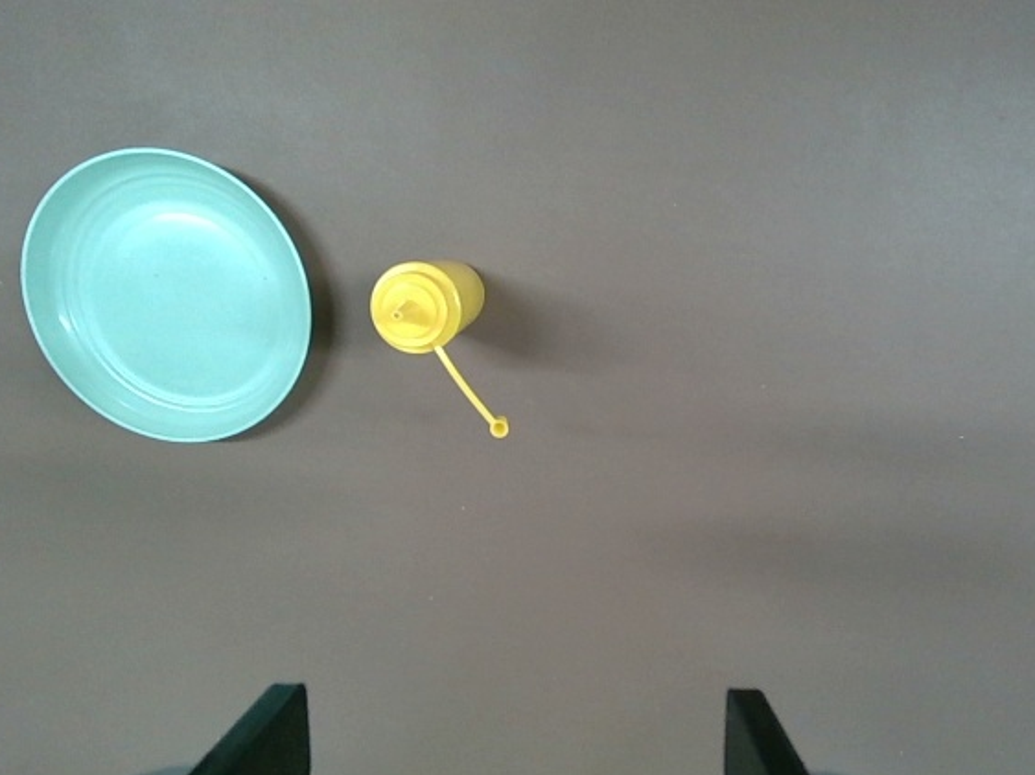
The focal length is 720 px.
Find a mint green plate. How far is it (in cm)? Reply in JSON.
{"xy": [166, 284], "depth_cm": 50.2}
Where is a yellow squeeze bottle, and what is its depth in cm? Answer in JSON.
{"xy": [424, 302], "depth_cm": 36.4}
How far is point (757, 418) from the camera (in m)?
0.526
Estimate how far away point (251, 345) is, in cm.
51.1
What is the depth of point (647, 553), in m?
0.558
